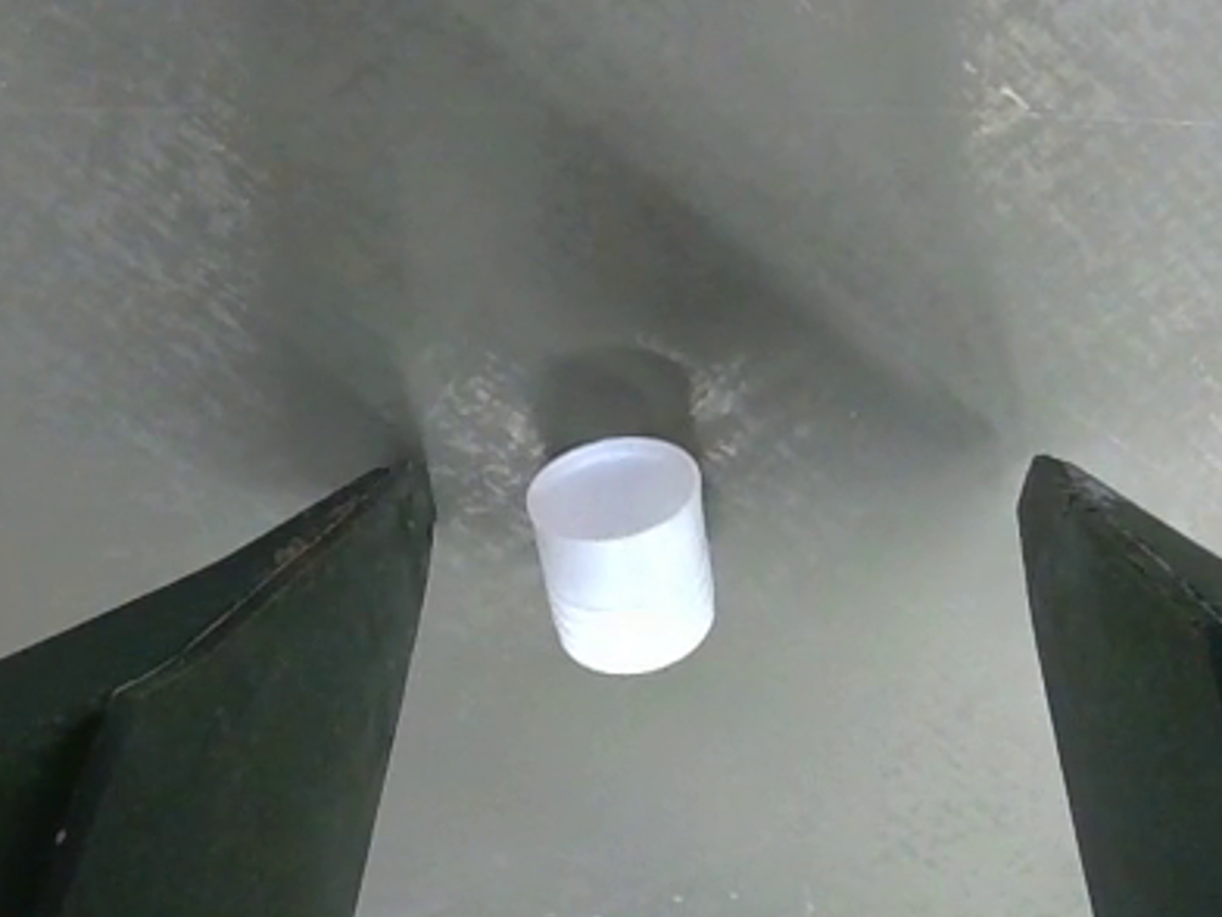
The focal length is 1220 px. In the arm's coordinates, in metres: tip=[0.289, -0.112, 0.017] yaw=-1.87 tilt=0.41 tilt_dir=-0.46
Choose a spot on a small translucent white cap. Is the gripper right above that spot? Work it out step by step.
Small translucent white cap: pixel (625, 559)
Spot straight below the gripper: (718, 495)
Error right in the picture ≈ -0.011 m
Error up in the picture ≈ 0.000 m
Picture right, in the arm's axes = (cos(yaw), sin(yaw)) = (cos(-1.87), sin(-1.87)) = (-0.295, -0.956)
Picture up, in the arm's axes = (-sin(yaw), cos(yaw)) = (0.956, -0.295)
Move = error right × picture right + error up × picture up = -0.011 × (-0.295, -0.956) + 0.000 × (0.956, -0.295) = (0.003, 0.011) m
Goal = tip + move = (0.289, -0.112) + (0.003, 0.011) = (0.292, -0.101) m
Length of the move = √(0.003² + 0.011²) = 0.011 m
Lined up (within 0.02 m)? 0.011 < 0.02, so yes
